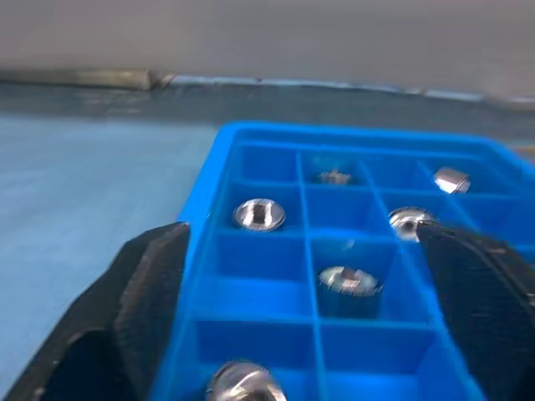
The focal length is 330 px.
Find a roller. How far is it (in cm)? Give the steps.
Position in the image: (243, 382)
Edge pixels: (210, 380), (275, 380)
Span in pixels = 275 - 210 = 65 px
Physical span ≈ 2.4 cm
Depth = focal length * physical span / span in pixels = 330 * 2.4 / 65 = 12.2 cm
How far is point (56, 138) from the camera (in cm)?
37.6
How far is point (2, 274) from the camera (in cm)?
19.8
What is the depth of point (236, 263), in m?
0.197
